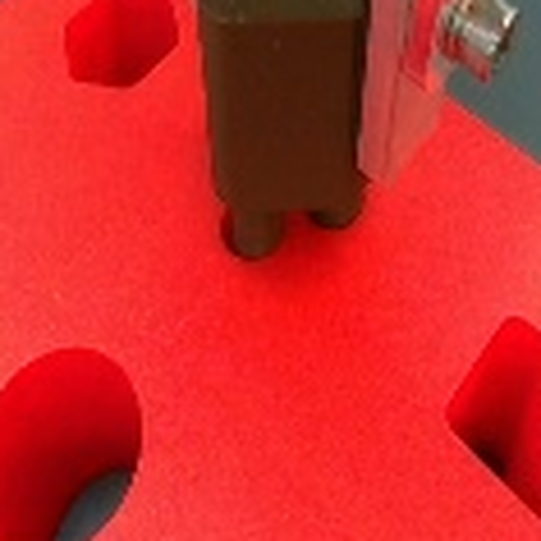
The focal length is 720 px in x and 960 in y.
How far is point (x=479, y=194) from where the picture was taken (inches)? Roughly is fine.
About 7 in from the camera.

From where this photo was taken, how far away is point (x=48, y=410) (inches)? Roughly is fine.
It's roughly 7 in from the lens.

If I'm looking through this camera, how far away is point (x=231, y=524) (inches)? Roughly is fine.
5 in or so.

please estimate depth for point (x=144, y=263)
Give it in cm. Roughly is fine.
Roughly 17 cm.

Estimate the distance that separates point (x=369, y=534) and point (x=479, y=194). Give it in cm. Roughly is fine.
About 7 cm, straight-line.

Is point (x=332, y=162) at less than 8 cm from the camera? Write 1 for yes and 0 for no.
0

